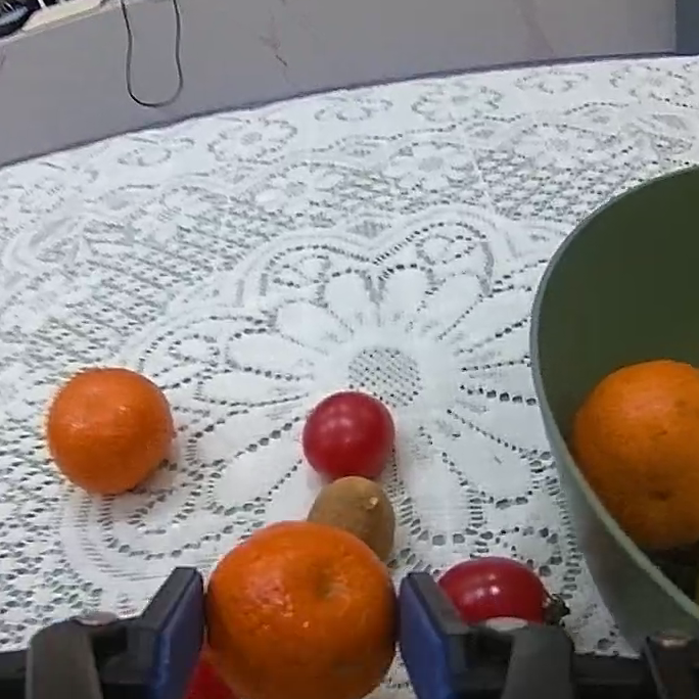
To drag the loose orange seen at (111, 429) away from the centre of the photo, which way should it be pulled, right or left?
left
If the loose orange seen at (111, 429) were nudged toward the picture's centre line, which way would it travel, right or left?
right
